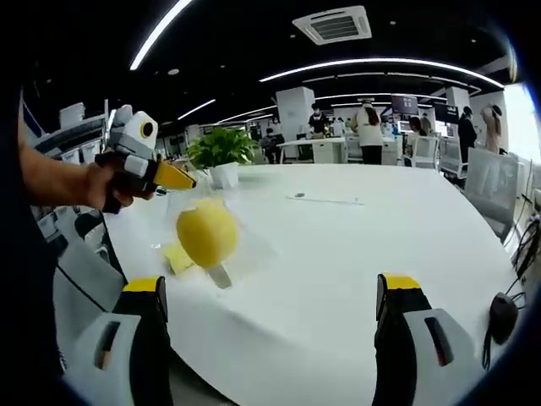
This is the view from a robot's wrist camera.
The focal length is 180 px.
Does the camera see pixel (206, 216) at a greater distance than pixel (297, 241)?
(a) Yes
(b) No
(b)
How far from the camera would you say pixel (264, 75) is?
(a) 1.74 m
(b) 0.83 m
(c) 3.64 m
(c)
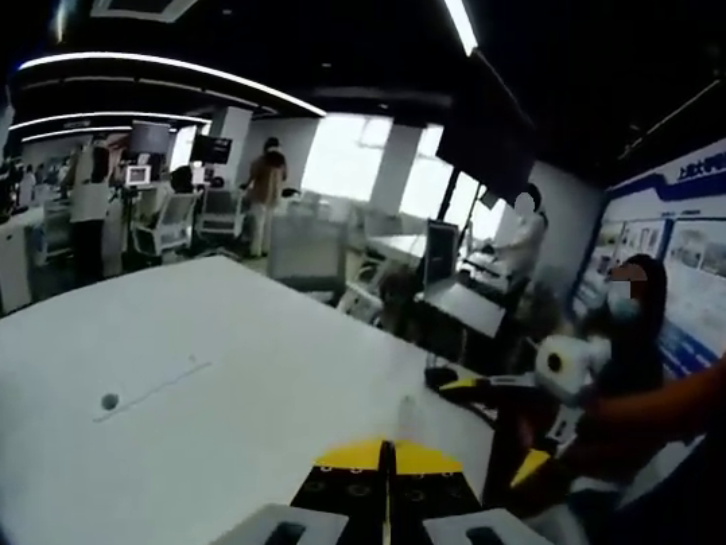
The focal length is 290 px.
Does the camera see pixel (190, 255) at a greater distance than pixel (552, 214)?
(a) No
(b) Yes
(a)
How far from the camera would you say pixel (294, 345) is?
(a) 0.36 m
(b) 0.64 m
(b)
